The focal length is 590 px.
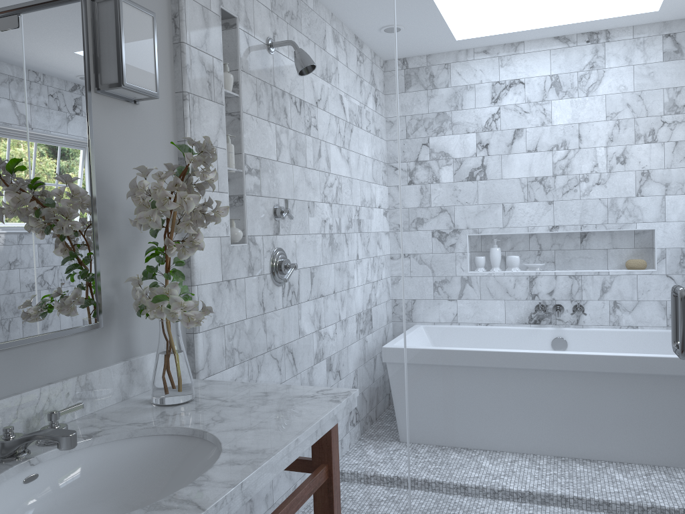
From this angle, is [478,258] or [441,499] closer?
[441,499]

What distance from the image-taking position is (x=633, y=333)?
5063 mm

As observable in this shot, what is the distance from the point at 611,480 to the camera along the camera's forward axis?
3.99 meters

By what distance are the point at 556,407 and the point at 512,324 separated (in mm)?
1147

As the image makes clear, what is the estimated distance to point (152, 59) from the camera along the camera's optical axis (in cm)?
174

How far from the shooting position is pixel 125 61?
1.63 m

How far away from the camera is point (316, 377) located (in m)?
4.85

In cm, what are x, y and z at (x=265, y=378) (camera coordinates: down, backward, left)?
(94, -460, 60)

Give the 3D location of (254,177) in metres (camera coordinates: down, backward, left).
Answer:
(-0.71, -5.33, 0.79)

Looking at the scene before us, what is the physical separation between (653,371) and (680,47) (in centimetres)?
343

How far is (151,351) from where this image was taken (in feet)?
6.06

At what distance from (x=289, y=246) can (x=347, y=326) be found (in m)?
0.88

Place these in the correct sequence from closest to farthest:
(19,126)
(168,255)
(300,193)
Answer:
1. (19,126)
2. (168,255)
3. (300,193)

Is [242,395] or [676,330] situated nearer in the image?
[242,395]

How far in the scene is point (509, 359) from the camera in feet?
15.2

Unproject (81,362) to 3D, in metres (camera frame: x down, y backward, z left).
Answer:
(0.28, -1.58, 0.69)

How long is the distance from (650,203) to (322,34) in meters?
3.65

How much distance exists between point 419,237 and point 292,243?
153 cm

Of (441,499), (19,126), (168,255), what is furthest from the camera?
(441,499)

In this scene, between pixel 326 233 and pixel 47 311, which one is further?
pixel 326 233

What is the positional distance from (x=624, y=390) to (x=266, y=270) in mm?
2908

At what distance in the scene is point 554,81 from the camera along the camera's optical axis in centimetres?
613

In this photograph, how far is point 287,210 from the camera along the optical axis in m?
5.21
